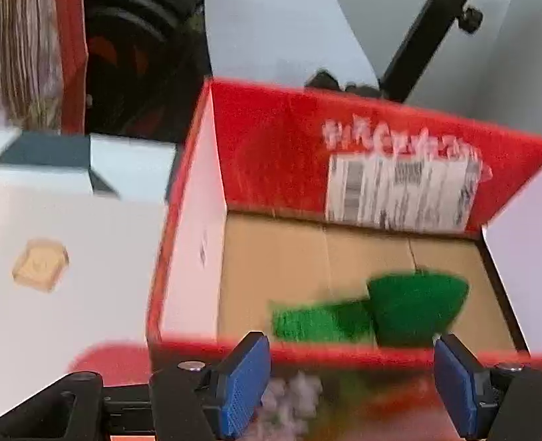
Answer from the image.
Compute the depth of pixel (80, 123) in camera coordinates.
0.863 m, roughly.
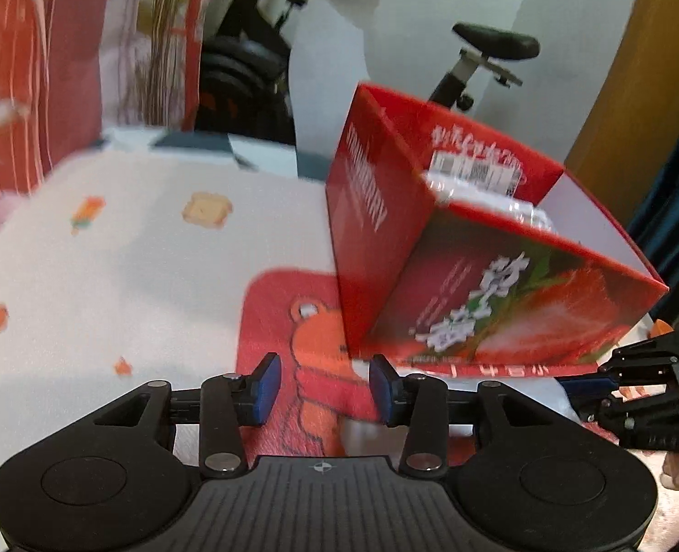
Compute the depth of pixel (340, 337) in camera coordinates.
0.235 m, roughly.
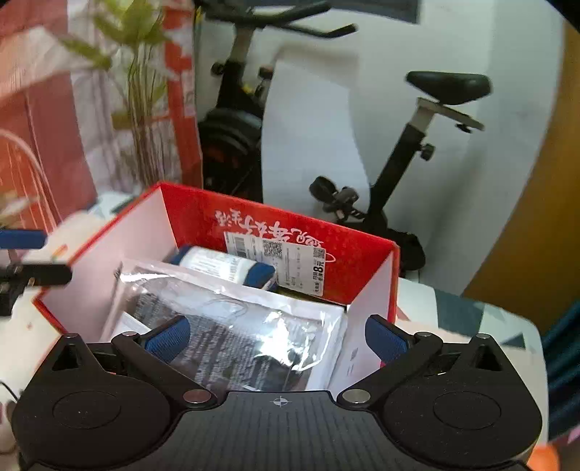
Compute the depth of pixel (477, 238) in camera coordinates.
0.578 m, roughly.
